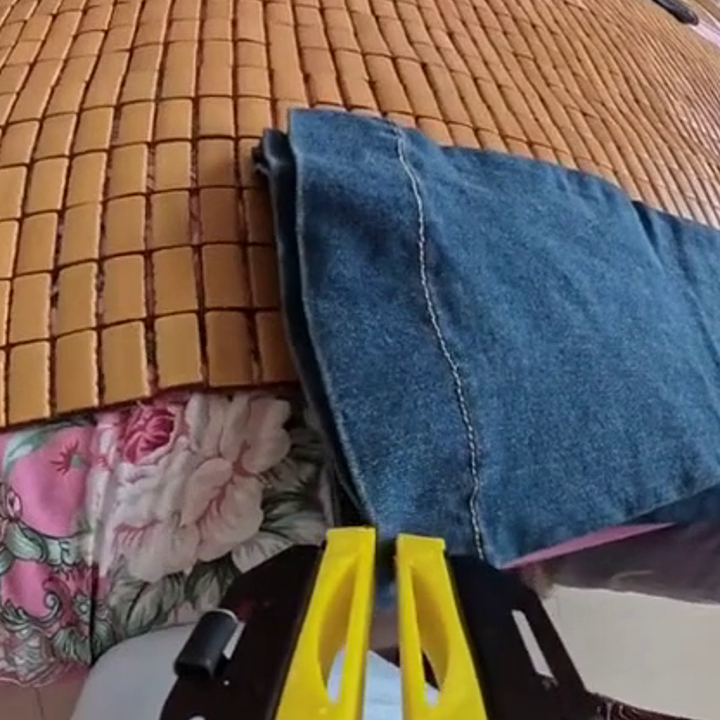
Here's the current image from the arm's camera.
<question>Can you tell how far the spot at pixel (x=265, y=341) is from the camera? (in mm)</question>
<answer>260 millimetres from the camera.</answer>
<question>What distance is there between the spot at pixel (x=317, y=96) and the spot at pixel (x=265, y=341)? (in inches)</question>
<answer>Somewhere around 8.4 inches.</answer>
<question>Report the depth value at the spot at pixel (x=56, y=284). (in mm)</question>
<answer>That's 254 millimetres.</answer>
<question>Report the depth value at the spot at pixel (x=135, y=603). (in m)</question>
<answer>0.215 metres or so.</answer>
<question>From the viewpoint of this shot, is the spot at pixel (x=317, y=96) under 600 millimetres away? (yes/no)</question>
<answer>Yes.</answer>
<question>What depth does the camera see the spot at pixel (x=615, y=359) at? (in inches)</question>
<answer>I'd estimate 11.1 inches.</answer>
